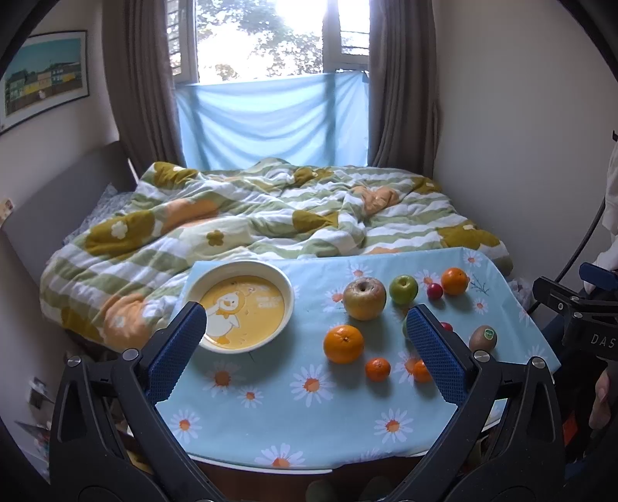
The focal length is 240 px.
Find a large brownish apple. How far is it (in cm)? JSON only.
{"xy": [365, 293], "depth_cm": 34.8}
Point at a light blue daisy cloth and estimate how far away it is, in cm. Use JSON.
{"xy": [273, 406], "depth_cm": 26.2}
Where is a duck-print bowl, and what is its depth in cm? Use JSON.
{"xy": [247, 297], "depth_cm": 41.8}
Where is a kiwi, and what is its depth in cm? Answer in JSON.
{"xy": [483, 338], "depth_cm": 27.7}
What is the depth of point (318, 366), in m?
0.31
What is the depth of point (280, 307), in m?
0.40
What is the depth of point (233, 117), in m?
1.41
